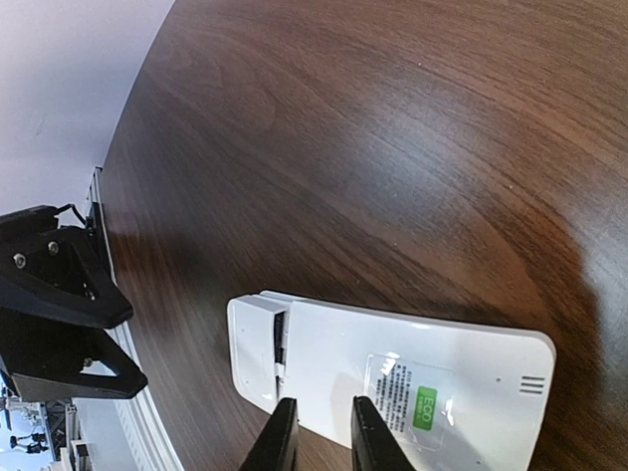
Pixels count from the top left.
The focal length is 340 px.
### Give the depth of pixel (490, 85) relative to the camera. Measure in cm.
10.8 cm

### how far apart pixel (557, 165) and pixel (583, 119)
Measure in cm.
2.0 cm

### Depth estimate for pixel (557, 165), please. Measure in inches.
3.6 in

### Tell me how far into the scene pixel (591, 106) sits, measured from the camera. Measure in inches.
3.2 in

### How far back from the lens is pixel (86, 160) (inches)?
21.5 in

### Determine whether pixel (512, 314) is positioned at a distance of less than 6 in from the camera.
yep

